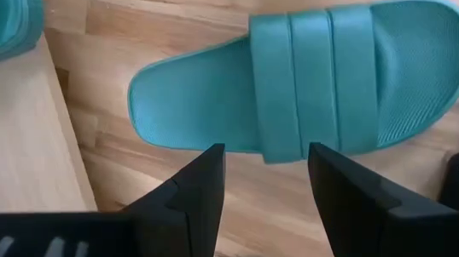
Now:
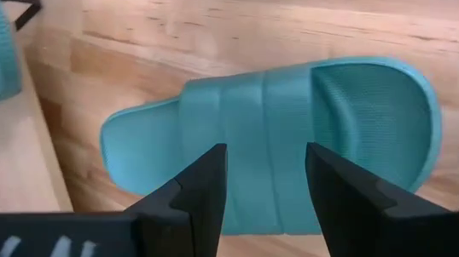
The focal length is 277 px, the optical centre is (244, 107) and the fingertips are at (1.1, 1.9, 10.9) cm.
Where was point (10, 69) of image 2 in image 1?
[34, 18]
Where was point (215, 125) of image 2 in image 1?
[285, 59]
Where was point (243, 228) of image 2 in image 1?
[303, 153]
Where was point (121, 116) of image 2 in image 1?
[158, 66]
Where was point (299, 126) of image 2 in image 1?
[364, 57]
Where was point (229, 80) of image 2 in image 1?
[297, 14]
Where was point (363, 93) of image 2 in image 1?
[409, 32]
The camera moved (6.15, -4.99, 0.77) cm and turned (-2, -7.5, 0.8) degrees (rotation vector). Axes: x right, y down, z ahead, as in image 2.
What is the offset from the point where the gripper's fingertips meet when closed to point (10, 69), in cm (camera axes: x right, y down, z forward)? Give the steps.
Same point in image 1: (34, 18)
Lens distortion: small
Without the rotation = (34, 18) rotated by (2, 7.5, -0.8) degrees = (83, 18)
Disparity in x = 83 - 10 = 73 px
Pixels from centre = 83 - 244 = -161 px
Depth = (focal length × move right - pixels from centre × move ahead) / disparity = (277 × 6.15 - (-161) × 0.77) / 73 = (1703.55 - (-123.97)) / 73 = 1827.52 / 73 = 25.0 cm
Right of the camera ≈ -21.4 cm
Down from the camera ≈ -3.5 cm
From the fingertips = (right, down, depth) - fingertips = (-21.4, -3.5, 25.0) - (1.1, 1.9, 10.9) = (-22.5, -5.4, 14.1) cm
If I closed now, would that point be between the fingertips? no
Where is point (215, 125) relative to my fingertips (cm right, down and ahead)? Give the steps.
Same point in image 1: (285, 59)
Lens distortion: small
Without the rotation = (285, 59) rotated by (2, 7.5, -0.8) degrees = (323, 47)
Disparity in x = 323 - 215 = 108 px
Pixels from centre = 323 - 244 = 79 px
Depth = (focal length × move right - pixels from centre × move ahead) / disparity = (277 × 6.15 - 79 × 0.77) / 108 = (1703.55 - 60.83) / 108 = 1642.72 / 108 = 15.2 cm
Right of the camera = (x - centre x) × depth / focal length = (215 - 244) × 15.2 / 277 = -1.6 cm
Down from the camera = (y - centre y) × depth / focal length = (125 - 107) × 15.2 / 277 = 1.0 cm
From the fingertips = (right, down, depth) - fingertips = (-1.6, 1.0, 15.2) - (1.1, 1.9, 10.9) = (-2.7, -0.9, 4.3) cm
If I closed now, would that point be between the fingertips? no
